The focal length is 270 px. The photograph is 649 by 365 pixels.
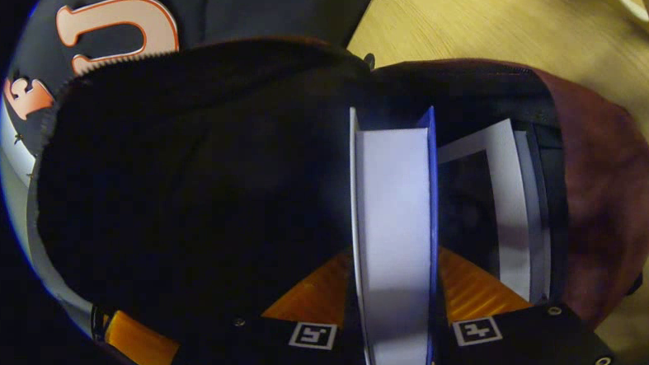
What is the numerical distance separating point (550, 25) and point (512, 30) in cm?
4.2

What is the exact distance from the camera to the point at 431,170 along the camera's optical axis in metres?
0.097

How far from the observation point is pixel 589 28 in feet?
0.276

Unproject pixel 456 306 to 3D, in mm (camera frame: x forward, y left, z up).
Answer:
(82, -45, -56)

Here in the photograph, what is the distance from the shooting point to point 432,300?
0.091 metres

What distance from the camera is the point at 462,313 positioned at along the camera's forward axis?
0.077 meters

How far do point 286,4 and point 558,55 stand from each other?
1.420ft

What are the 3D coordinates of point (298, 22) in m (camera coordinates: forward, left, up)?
(0.406, 0.065, 0.324)

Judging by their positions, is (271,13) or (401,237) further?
(271,13)

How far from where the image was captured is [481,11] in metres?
0.181

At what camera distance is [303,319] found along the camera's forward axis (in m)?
0.087

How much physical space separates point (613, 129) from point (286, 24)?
49.9 cm

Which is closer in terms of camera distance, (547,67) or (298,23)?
(547,67)

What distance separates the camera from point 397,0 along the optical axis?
318 mm

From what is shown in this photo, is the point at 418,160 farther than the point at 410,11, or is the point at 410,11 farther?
the point at 410,11

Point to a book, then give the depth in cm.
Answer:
(392, 199), 10.2 cm

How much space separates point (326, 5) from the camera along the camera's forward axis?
15.37 inches
